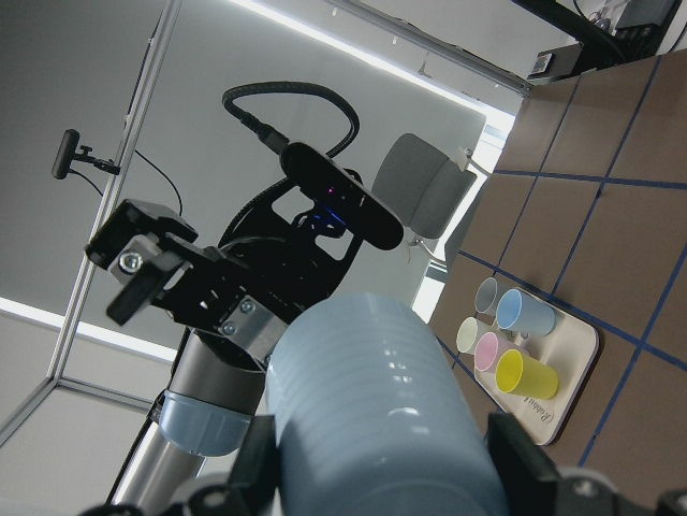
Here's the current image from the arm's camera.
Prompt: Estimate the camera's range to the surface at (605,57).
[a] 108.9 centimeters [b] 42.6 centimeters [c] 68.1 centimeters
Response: a

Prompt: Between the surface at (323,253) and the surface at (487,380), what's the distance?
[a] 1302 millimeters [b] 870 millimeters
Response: b

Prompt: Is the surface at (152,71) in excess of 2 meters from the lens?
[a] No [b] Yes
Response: a

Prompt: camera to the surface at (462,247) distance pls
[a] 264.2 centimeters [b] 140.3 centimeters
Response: b

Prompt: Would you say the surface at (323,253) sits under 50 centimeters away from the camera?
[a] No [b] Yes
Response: b

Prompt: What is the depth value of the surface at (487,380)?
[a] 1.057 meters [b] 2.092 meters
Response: a

